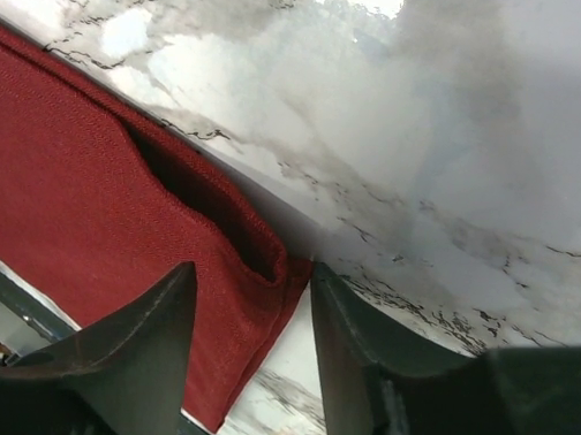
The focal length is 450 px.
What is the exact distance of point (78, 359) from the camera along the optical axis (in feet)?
0.236

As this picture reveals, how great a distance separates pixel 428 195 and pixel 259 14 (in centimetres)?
5.8

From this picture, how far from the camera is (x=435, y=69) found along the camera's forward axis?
90 mm

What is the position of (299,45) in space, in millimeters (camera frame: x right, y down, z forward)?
(2, -39, 103)

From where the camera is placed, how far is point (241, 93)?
0.400 feet

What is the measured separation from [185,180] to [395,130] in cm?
8.1

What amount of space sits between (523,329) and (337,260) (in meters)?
0.055

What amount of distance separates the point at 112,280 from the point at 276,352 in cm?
10.9

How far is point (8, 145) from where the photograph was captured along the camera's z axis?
8.71 inches

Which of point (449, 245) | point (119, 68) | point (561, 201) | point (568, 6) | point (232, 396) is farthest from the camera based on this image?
point (232, 396)

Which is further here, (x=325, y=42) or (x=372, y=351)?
(x=325, y=42)

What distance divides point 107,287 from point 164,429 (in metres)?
0.191

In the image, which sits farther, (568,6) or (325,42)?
(325,42)

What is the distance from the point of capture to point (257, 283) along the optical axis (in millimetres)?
165

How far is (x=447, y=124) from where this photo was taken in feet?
0.317

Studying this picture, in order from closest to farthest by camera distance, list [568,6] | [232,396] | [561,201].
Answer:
[568,6] < [561,201] < [232,396]

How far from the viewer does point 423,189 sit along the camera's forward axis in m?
0.110

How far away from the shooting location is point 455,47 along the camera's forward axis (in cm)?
8.6

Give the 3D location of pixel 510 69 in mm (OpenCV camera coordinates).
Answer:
(40, -27, 83)

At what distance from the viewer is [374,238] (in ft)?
0.428

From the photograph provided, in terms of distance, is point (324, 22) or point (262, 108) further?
point (262, 108)

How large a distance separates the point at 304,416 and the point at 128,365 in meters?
0.194

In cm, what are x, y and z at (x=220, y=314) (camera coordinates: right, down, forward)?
(-3.1, 4.4, 20.2)
